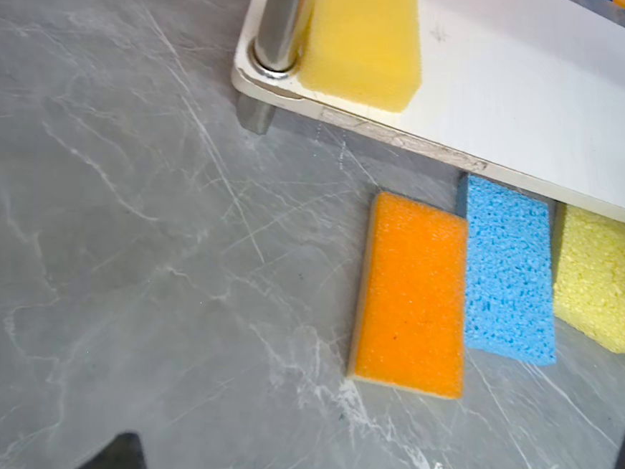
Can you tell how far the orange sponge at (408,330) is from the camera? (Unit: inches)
11.7 inches
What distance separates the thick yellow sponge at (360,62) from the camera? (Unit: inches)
10.9 inches
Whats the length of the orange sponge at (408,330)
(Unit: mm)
112 millimeters
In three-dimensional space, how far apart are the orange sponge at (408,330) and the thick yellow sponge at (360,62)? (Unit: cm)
15.4 centimeters
